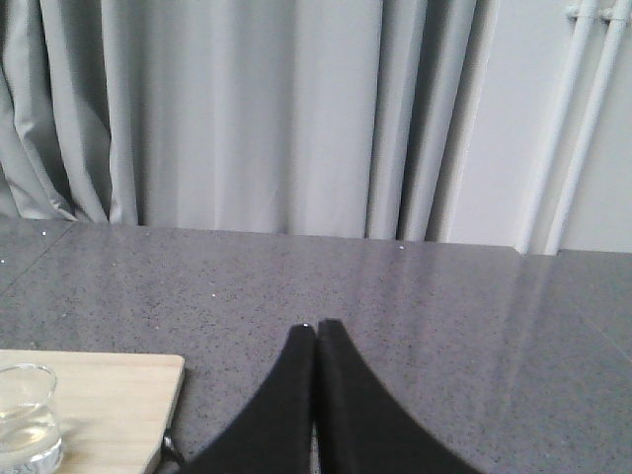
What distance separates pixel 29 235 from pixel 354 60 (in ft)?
1.639

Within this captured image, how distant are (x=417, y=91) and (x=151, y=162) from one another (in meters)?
0.402

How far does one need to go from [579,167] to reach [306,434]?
753mm

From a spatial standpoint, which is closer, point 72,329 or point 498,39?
point 72,329

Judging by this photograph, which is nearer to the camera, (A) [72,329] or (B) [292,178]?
(A) [72,329]

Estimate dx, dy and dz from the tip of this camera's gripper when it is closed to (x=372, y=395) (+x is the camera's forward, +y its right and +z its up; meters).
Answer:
(-0.036, 0.008, 0.003)

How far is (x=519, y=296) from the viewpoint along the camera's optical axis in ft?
2.080

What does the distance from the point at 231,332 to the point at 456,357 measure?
234mm

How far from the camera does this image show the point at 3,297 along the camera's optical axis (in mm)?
522

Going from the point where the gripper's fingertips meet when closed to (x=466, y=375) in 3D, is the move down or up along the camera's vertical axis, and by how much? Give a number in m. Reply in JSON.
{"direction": "down", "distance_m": 0.113}

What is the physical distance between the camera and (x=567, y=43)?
65.9cm

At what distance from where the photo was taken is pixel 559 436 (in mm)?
409

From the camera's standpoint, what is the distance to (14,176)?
0.686m

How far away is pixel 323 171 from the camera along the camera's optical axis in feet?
2.363

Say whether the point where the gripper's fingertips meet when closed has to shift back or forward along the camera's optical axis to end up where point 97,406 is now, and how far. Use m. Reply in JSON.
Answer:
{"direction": "forward", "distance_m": 0.253}

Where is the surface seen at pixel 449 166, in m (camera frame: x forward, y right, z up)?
(0.740, 0.198, 0.092)

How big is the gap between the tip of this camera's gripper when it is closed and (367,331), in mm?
423

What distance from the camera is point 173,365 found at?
16.52 inches

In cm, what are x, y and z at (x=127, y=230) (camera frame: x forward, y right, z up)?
(70.7, -27.9, -0.6)

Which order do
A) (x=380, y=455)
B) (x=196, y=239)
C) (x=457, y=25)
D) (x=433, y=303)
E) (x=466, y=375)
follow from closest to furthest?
1. (x=380, y=455)
2. (x=466, y=375)
3. (x=433, y=303)
4. (x=457, y=25)
5. (x=196, y=239)

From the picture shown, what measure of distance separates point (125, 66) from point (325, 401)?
653 millimetres

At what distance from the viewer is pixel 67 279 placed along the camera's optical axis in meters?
0.569

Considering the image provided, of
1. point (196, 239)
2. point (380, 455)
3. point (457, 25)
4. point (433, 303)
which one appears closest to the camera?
point (380, 455)

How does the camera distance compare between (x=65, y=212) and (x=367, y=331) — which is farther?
(x=65, y=212)

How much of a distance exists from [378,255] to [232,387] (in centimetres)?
34.1

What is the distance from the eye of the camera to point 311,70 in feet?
2.166

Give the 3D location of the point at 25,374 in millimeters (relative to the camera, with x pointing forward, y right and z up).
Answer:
(316, -191, -96)
